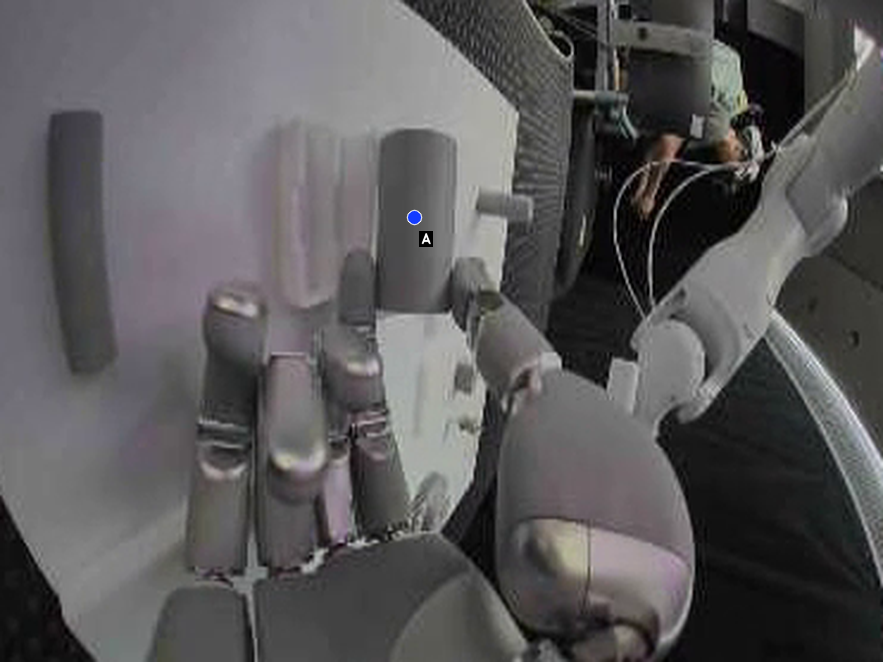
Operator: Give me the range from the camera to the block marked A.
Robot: approximately 12.6 centimetres
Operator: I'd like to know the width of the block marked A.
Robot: approximately 3.1 centimetres
